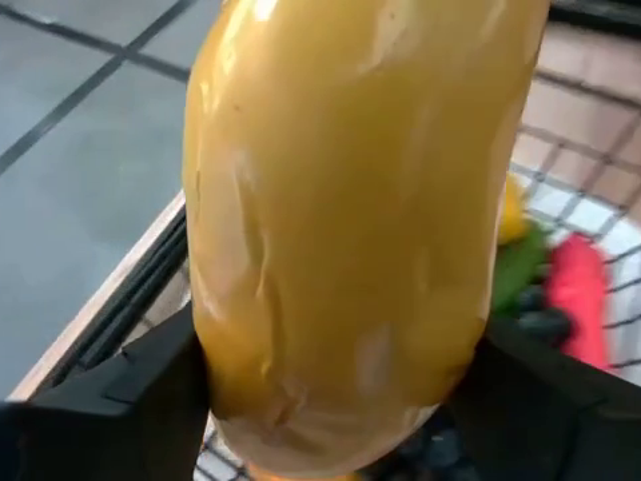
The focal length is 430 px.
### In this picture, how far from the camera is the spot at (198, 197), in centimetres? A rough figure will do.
7 cm.

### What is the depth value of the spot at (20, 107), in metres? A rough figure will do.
1.75 m.

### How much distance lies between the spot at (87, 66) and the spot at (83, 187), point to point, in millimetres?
726 mm.

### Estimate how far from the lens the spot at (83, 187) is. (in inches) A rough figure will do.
60 in.

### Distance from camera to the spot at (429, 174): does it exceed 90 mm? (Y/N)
N.

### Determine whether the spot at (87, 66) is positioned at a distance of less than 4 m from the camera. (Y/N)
Y.

